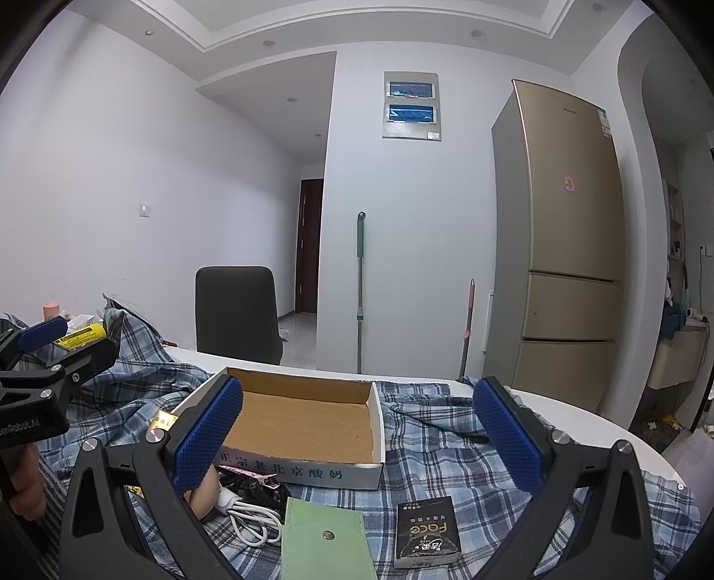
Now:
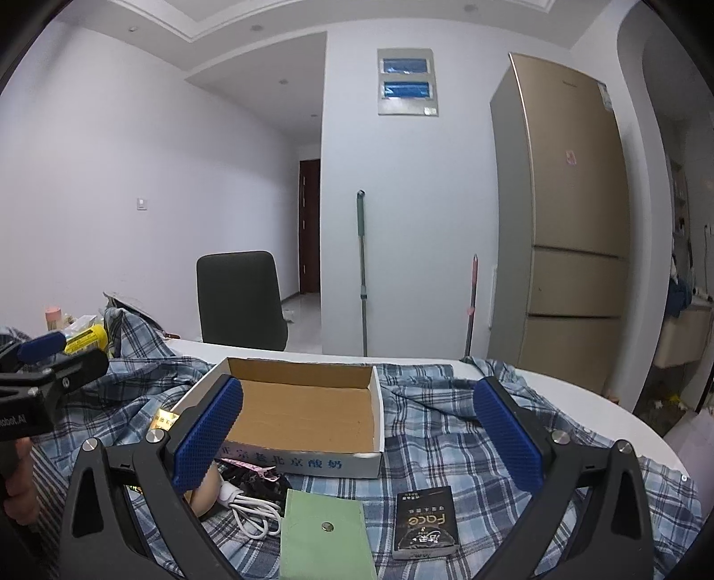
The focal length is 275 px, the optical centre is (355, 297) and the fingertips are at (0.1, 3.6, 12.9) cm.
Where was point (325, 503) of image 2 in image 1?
[326, 512]
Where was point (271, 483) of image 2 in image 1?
[271, 490]
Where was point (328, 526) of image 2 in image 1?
[329, 534]
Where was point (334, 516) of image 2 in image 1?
[335, 525]
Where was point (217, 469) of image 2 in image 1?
[216, 474]
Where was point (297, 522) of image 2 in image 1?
[298, 530]
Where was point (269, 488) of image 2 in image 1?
[269, 495]
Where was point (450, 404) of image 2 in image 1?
[447, 421]
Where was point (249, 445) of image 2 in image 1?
[248, 452]
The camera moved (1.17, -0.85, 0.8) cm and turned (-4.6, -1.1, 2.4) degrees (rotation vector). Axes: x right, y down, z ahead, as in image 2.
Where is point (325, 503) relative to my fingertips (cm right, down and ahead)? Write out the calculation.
Match in image 1: (326, 512)
Lens distortion: too large to triangulate
Estimated depth ≈ 18.9 cm
Right of the camera ≈ -2.5 cm
Down from the camera ≈ 17.9 cm
Offset = (right, down, depth) - fingertips = (-2.5, 17.9, 18.9) - (0.1, 3.6, 12.9) = (-2.6, 14.3, 6.0) cm
Between the fingers? no
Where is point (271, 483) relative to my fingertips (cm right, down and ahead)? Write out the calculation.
Match in image 1: (271, 490)
Lens distortion: too large to triangulate
Estimated depth ≈ 19.3 cm
Right of the camera ≈ -7.4 cm
Down from the camera ≈ 16.3 cm
Offset = (right, down, depth) - fingertips = (-7.4, 16.3, 19.3) - (0.1, 3.6, 12.9) = (-7.5, 12.7, 6.4) cm
Between the fingers? no
